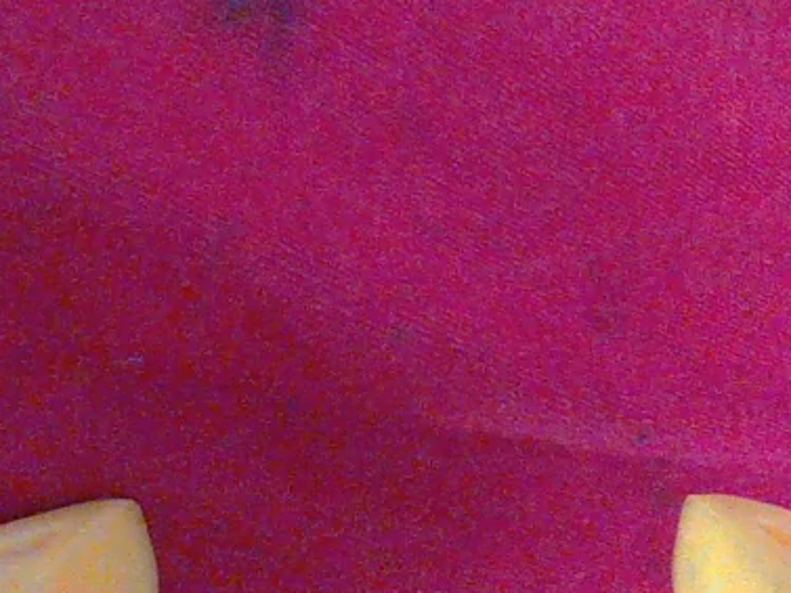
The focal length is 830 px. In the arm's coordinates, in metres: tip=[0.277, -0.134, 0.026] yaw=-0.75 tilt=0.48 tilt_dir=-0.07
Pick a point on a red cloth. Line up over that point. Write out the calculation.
Red cloth: at (401, 154)
Going straight down, the gripper lands at: (387, 514)
Offset right in the picture ≈ 0.002 m
Offset up in the picture ≈ 0.043 m
Picture right, in the arm's axes = (cos(yaw), sin(yaw)) = (cos(-0.75), sin(-0.75)) = (0.732, -0.682)
Picture up, in the arm's axes = (-sin(yaw), cos(yaw)) = (0.682, 0.732)
Move = offset right × picture right + offset up × picture up = 0.002 × (0.732, -0.682) + 0.043 × (0.682, 0.732) = (0.031, 0.030) m
New position = tip + move = (0.277, -0.134) + (0.031, 0.030) = (0.308, -0.104) m
Distance to move = √(0.031² + 0.030²) = 0.043 m
Already lined up (within 0.02 m)? 0.043 ≥ 0.02, so no
